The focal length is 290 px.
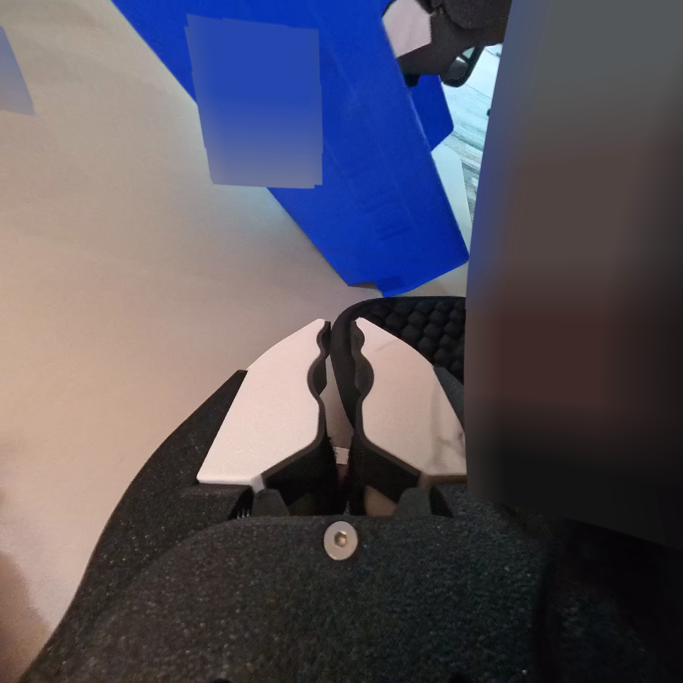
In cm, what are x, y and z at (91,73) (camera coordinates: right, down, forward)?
(-24.3, -26.1, 27.9)

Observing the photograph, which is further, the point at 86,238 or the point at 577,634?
the point at 86,238

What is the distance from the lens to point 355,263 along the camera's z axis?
235mm

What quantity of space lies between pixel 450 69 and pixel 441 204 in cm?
210.5

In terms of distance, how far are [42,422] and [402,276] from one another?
23.5 centimetres

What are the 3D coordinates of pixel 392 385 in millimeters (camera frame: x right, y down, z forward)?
(16, 13, 88)

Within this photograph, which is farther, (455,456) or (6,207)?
(6,207)

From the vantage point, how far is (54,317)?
0.17 meters

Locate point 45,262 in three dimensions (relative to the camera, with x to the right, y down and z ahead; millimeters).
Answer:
(-187, -50, 181)

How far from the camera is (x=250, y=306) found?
21.5cm

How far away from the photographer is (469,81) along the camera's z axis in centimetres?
318.9

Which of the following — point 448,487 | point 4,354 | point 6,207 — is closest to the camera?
point 448,487

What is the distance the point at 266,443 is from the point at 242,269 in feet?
0.61

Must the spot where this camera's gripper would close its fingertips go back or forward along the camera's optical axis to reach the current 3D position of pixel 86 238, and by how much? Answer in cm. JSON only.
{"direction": "forward", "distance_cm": 5.3}

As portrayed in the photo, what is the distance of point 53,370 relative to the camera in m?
0.16

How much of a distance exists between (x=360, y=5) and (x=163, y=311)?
0.19 metres

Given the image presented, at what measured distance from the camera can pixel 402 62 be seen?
0.20 m

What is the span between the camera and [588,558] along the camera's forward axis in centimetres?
5.1

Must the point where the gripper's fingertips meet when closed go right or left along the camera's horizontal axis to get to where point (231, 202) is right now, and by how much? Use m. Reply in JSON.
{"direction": "left", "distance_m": 0.099}

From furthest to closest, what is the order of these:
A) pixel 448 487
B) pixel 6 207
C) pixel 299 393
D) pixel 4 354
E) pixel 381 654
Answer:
pixel 6 207, pixel 4 354, pixel 299 393, pixel 448 487, pixel 381 654

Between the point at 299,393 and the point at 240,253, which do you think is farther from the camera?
the point at 240,253

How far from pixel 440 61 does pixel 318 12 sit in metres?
0.12

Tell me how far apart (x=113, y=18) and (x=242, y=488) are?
0.55 metres

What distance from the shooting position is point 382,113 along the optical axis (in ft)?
0.46

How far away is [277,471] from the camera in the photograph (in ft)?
0.21

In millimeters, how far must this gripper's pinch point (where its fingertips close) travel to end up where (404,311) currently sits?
106

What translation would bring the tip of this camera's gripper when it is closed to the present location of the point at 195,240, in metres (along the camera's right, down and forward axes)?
(-0.115, -0.071, 0.082)
